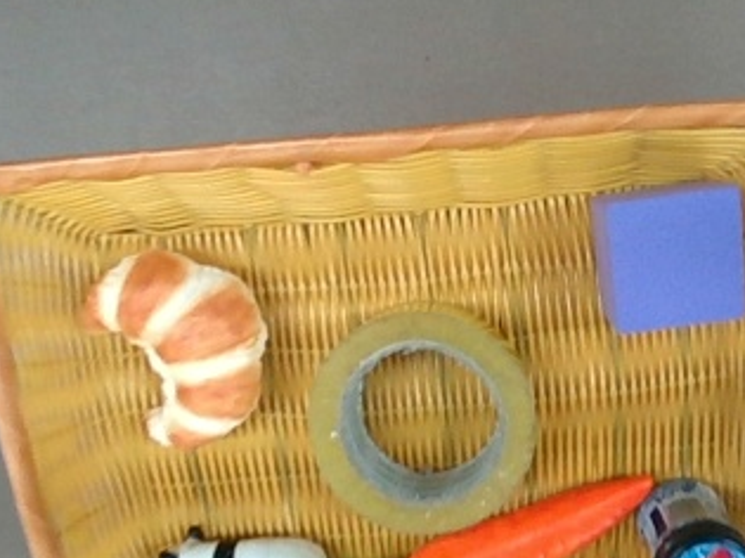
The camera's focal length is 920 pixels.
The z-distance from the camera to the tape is 46 cm.
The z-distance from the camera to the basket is 47 cm.
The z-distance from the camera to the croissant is 43 cm.
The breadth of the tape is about 11 cm.
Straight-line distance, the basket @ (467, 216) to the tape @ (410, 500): 15 cm.
